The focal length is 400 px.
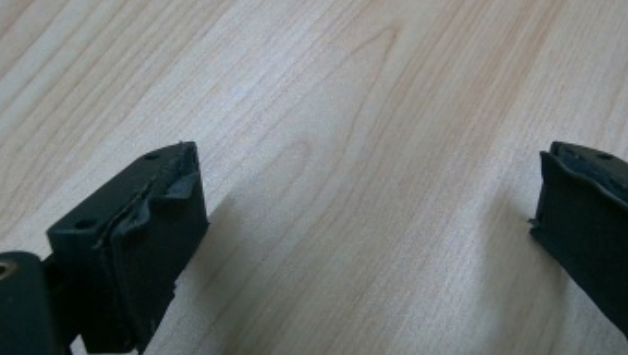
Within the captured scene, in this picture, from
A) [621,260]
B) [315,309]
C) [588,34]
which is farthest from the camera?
[588,34]

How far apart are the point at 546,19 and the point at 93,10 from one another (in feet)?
0.479

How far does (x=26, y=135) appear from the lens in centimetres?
11.5

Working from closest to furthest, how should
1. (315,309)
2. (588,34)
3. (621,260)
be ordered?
(621,260) < (315,309) < (588,34)

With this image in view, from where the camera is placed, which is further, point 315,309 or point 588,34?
point 588,34

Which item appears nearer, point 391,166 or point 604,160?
point 604,160

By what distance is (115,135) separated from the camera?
4.47 inches

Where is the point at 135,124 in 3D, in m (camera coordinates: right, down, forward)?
(-0.049, -0.015, 0.115)

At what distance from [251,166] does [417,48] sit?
0.202 feet

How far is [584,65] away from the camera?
11.4 centimetres

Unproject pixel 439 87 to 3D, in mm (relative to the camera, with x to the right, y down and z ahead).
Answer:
(37, -26, 114)

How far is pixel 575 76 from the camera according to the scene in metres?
0.113

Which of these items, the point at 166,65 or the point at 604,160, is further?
the point at 166,65

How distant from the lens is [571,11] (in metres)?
0.122

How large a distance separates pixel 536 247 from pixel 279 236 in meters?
0.063

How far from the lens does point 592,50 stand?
11.6cm

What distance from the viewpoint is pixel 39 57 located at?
4.97 inches

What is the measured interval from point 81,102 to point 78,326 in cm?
7.5

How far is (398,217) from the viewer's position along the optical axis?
99mm

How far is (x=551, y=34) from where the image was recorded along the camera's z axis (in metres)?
0.119

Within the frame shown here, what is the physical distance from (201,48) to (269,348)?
88 millimetres

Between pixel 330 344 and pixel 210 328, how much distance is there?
2.7 centimetres

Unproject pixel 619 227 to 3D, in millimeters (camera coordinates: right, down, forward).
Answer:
(53, 9, 66)
